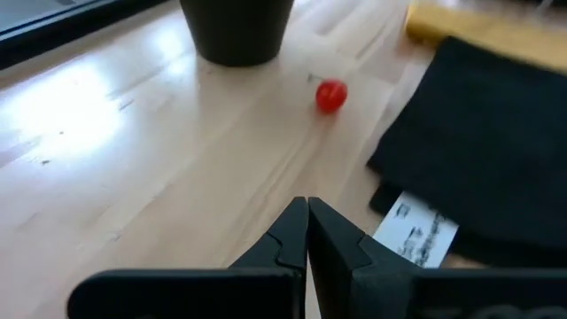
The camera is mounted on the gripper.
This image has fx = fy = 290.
Q1. I want to know how far the surface at (347,117) is from the camera.
1. 22.7 cm
2. 39.4 cm
3. 68.5 cm
4. 119.0 cm
A1. 1.

Q2. Find the depth of the surface at (146,258).
1. 14.2 cm
2. 30.5 cm
3. 65.5 cm
A2. 1.

Q3. Which sits in front relative to the camera, the surface at (229,96) or the surface at (408,177)?
1. the surface at (229,96)
2. the surface at (408,177)
A3. 2.

